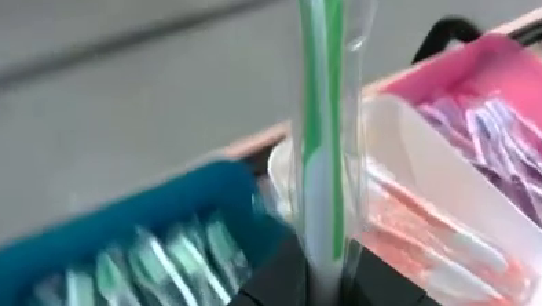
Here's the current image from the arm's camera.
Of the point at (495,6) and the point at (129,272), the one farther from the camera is the point at (495,6).
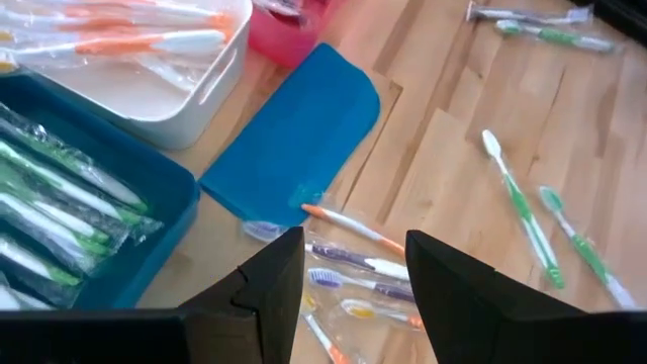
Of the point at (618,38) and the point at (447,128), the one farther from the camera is the point at (618,38).
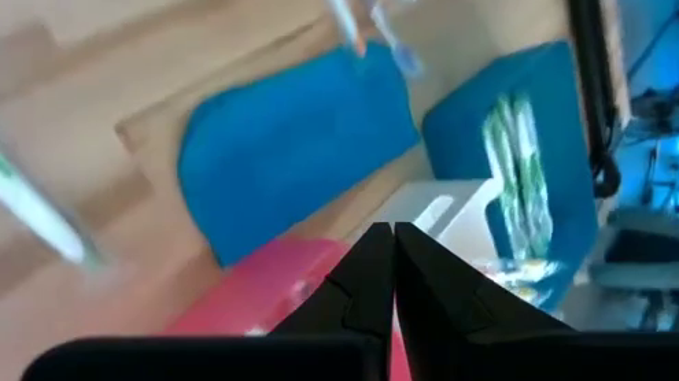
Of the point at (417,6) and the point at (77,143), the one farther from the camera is the point at (417,6).
